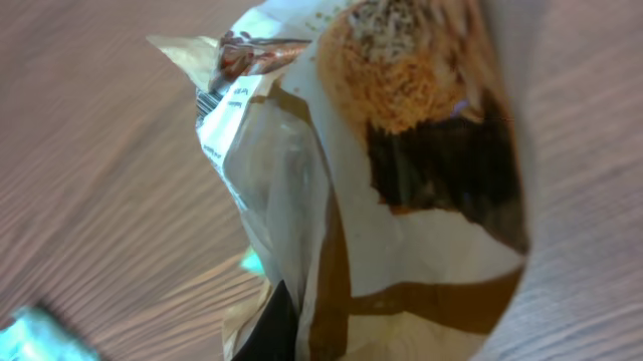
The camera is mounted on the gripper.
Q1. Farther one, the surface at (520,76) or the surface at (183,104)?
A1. the surface at (183,104)

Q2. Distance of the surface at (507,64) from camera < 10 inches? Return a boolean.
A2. true

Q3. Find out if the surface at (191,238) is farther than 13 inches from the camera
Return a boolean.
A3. false

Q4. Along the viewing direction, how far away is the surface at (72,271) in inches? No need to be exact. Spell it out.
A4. eleven inches

